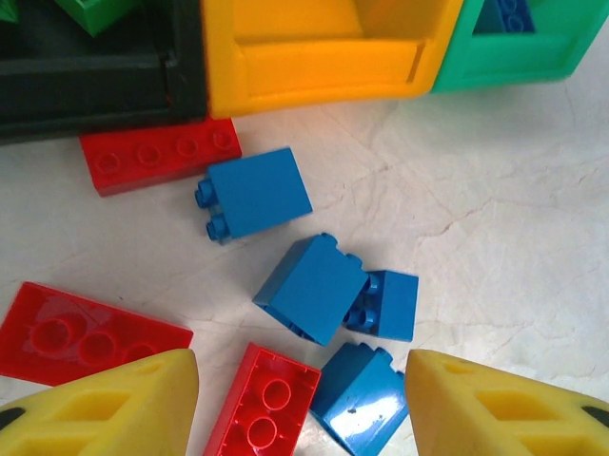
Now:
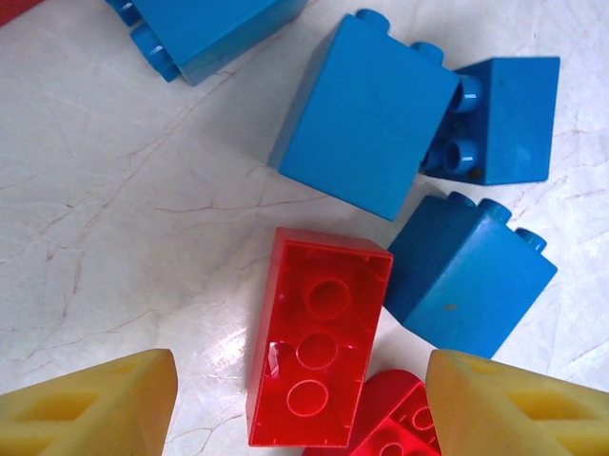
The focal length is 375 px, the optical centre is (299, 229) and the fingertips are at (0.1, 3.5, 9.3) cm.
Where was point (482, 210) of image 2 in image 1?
[375, 351]
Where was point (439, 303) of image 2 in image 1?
[345, 407]
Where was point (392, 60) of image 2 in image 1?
[336, 261]
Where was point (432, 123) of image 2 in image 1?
[352, 296]
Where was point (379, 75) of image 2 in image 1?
[328, 266]
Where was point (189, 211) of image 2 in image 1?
[196, 320]
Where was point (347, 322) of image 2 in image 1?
[285, 416]
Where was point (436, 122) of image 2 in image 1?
[353, 297]
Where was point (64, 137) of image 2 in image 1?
[136, 255]
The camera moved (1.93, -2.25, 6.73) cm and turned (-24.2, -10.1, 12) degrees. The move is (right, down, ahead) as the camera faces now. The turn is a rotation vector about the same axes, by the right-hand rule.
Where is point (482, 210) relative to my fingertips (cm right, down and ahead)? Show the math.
Match in image 1: (375, 351)
Lens distortion: small
Corrected for the turn = (375, 351) rotated by (24.2, 10.1, -12) degrees = (451, 165)
Disparity in y = 165 - 210 = -45 px
Pixels from centre = 165 - 229 = -64 px
Depth = (focal length * move down - pixels from centre * move ahead) / disparity = (375 * (-2.25) - (-64) * 6.73) / (-45) = (-843.75 - (-430.72)) / (-45) = -413.03 / (-45) = 9.2 cm
Right of the camera = (x - centre x) * depth / focal length = (482 - 299) * 9.2 / 375 = 4.5 cm
Down from the camera = (y - centre y) * depth / focal length = (210 - 229) * 9.2 / 375 = -0.5 cm
From the fingertips = (right, down, depth) - fingertips = (4.5, -0.5, 9.2) - (0.1, 3.5, 9.3) = (4.4, -4.0, -0.1) cm
Between the fingers? no
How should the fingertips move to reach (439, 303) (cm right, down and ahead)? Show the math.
Match in image 1: (345, 407)
Lens distortion: small
Corrected for the turn = (345, 407) rotated by (24.2, 10.1, -12) degrees = (426, 222)
Disparity in y = 222 - 303 = -81 px
Pixels from centre = 222 - 229 = -7 px
Depth = (focal length * move down - pixels from centre * move ahead) / disparity = (375 * (-2.25) - (-7) * 6.73) / (-81) = (-843.75 - (-47.11)) / (-81) = -796.64 / (-81) = 9.8 cm
Right of the camera = (x - centre x) * depth / focal length = (439 - 299) * 9.8 / 375 = 3.7 cm
Down from the camera = (y - centre y) * depth / focal length = (303 - 229) * 9.8 / 375 = 1.9 cm
From the fingertips = (right, down, depth) - fingertips = (3.7, 1.9, 9.8) - (0.1, 3.5, 9.3) = (3.6, -1.6, 0.5) cm
Between the fingers? maybe
